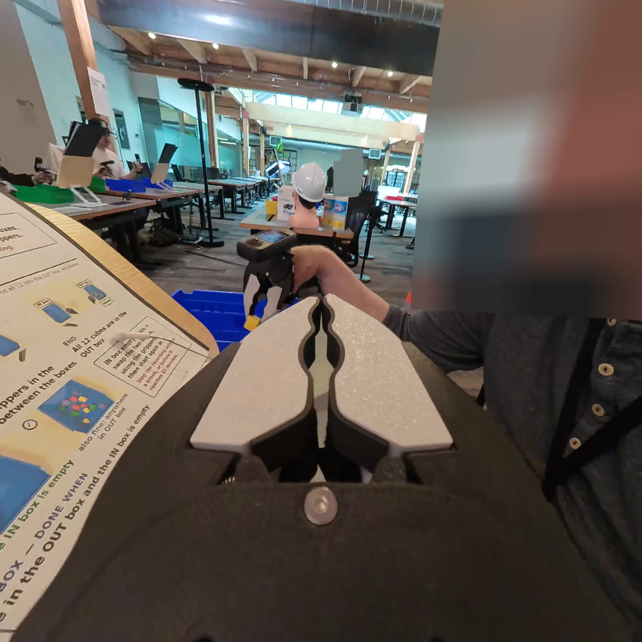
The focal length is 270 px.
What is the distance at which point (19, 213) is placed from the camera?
235 mm

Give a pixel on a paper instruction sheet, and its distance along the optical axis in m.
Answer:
(52,364), 0.188 m

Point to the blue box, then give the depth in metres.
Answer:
(212, 309), 0.652 metres

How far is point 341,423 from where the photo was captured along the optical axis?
0.069m

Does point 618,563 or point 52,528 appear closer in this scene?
point 52,528

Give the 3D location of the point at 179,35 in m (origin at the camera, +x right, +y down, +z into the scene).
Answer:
(-1.681, -3.376, 3.190)

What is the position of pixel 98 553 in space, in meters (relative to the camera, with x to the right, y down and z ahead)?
(-0.038, 0.040, 0.046)

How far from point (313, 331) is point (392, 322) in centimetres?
43.3

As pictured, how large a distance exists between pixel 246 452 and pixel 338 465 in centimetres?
36.1

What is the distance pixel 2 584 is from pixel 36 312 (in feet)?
0.529

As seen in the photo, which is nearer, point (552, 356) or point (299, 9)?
point (552, 356)

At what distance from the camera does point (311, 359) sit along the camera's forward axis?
0.106 m

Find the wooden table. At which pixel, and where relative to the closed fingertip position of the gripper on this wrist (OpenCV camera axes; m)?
(139, 288), offset (-0.201, -0.026, 0.155)

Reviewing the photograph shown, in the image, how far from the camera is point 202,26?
315.1 centimetres

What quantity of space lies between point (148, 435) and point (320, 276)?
46.8 cm

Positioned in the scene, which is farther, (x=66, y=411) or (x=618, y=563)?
(x=618, y=563)

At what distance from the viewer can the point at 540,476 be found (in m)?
0.313

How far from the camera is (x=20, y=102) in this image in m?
4.602

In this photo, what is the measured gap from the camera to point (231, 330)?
674mm

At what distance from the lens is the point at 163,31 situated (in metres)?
3.169
